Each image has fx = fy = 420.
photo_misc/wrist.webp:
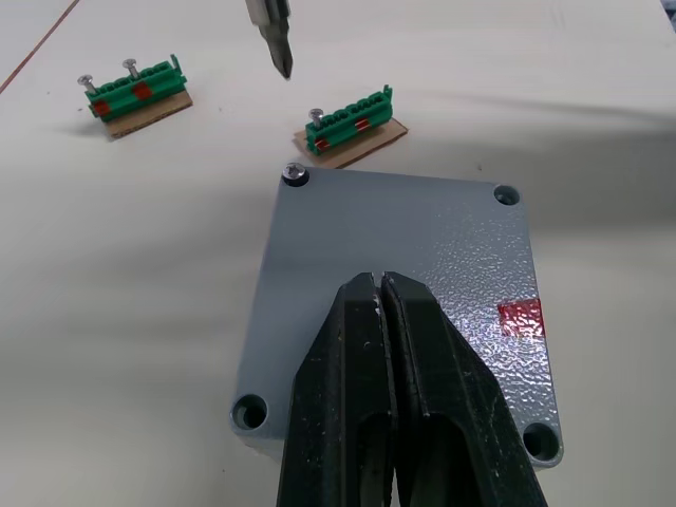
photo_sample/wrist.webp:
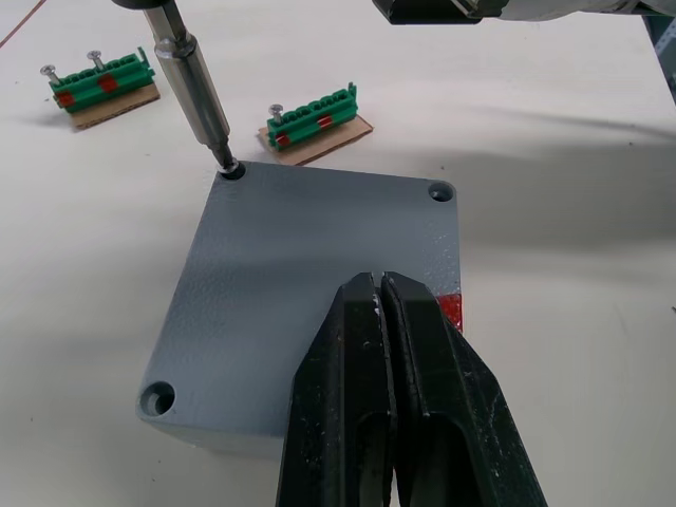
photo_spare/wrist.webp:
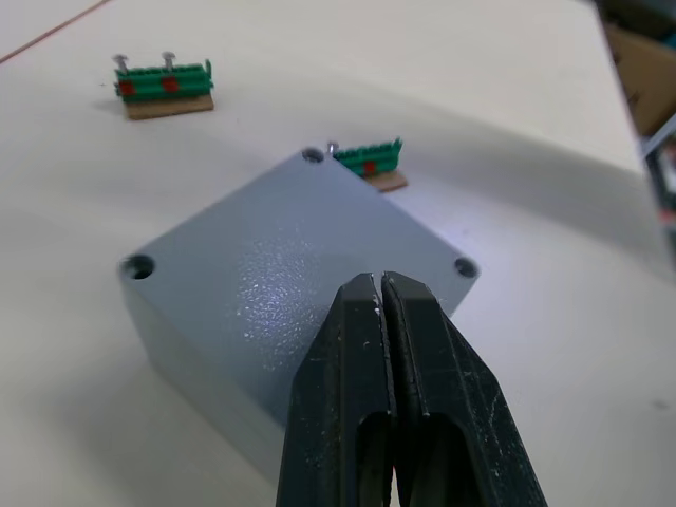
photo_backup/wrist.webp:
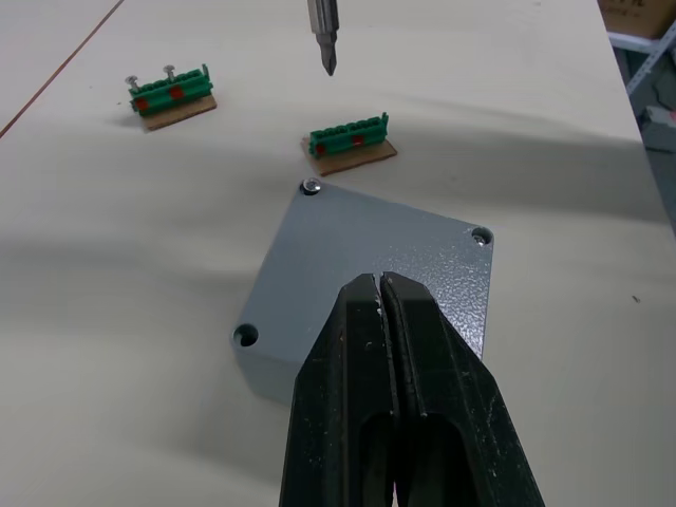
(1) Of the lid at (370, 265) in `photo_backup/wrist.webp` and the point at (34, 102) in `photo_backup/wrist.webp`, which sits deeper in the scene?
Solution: point at (34, 102) in `photo_backup/wrist.webp`
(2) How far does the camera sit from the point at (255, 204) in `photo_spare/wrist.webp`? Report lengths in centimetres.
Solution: 12.2
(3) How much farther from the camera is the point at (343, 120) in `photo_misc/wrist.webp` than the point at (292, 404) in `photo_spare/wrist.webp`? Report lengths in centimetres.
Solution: 13.2
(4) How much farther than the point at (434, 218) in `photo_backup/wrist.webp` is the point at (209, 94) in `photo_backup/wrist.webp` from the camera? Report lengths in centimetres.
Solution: 11.0
